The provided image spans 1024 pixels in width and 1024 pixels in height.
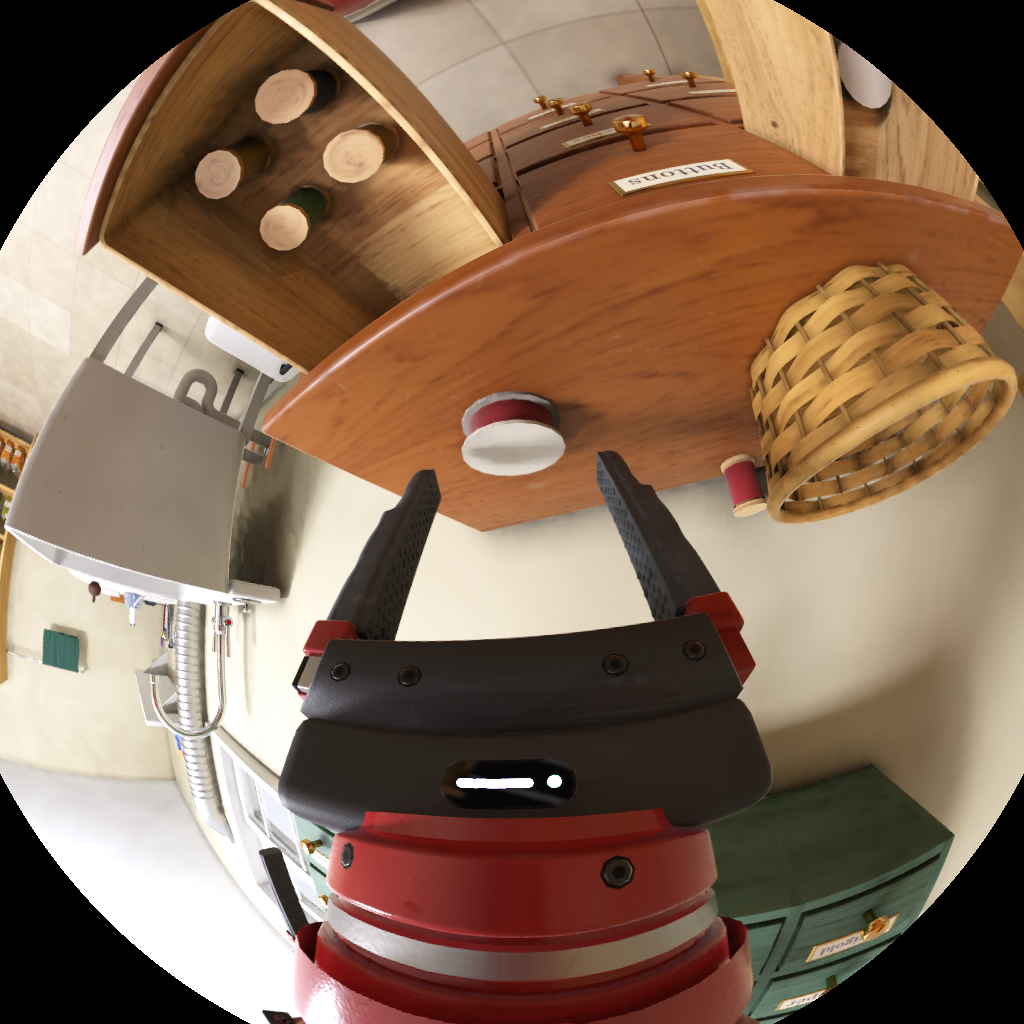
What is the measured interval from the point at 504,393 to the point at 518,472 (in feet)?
0.181

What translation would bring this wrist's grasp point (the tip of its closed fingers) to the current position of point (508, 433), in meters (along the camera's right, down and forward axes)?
(-0.004, -0.020, 0.000)

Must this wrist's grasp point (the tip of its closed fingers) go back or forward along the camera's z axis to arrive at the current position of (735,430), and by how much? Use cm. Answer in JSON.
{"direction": "forward", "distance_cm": 3.8}

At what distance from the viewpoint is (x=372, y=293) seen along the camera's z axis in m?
0.219

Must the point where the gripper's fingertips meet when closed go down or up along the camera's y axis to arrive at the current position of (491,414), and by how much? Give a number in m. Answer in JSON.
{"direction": "up", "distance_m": 0.031}

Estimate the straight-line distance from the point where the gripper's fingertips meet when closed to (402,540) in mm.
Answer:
71

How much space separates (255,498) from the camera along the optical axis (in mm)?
824

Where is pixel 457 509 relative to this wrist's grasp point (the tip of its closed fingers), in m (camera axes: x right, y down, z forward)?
(-0.052, 0.016, 0.145)

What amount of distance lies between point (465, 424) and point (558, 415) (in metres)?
0.052

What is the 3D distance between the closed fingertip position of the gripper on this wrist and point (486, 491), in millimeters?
115

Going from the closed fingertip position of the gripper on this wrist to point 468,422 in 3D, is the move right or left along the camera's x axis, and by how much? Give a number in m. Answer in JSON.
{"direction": "left", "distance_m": 0.026}

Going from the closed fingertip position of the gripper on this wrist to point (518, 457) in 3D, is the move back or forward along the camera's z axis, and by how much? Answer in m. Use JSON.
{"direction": "forward", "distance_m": 0.023}

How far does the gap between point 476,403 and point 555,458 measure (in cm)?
5.5

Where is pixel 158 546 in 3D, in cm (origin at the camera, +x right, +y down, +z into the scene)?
(-59.8, 5.8, 36.5)

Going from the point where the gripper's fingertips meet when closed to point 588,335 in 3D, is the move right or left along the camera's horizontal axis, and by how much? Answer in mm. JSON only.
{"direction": "right", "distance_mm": 30}

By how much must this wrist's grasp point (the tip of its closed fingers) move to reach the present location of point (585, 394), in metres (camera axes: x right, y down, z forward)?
(0.036, -0.043, 0.004)

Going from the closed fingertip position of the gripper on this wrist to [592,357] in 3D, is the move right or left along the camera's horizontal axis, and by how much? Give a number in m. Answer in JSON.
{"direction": "right", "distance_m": 0.035}

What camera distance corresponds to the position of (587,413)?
0.614 ft

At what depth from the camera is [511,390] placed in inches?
6.51

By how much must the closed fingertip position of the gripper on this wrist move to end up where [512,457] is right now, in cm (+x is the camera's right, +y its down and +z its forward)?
(-0.2, -1.2, 2.2)
